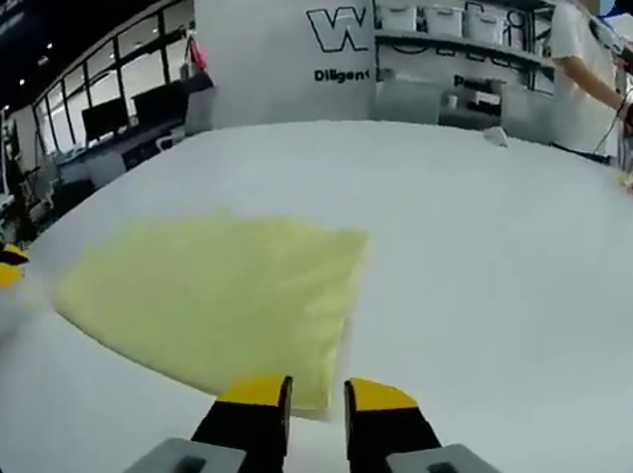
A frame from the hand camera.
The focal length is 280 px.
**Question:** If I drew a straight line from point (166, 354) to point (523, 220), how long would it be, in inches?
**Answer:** About 18.1 inches

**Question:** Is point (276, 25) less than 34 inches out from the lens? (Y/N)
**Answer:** N

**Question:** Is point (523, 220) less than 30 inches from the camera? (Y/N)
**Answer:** Y

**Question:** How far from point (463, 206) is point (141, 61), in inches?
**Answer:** About 178.6 inches

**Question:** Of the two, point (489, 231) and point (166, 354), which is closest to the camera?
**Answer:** Point (166, 354)

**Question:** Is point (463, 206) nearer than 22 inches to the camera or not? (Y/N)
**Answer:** Y

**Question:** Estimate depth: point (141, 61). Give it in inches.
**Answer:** About 114.6 inches

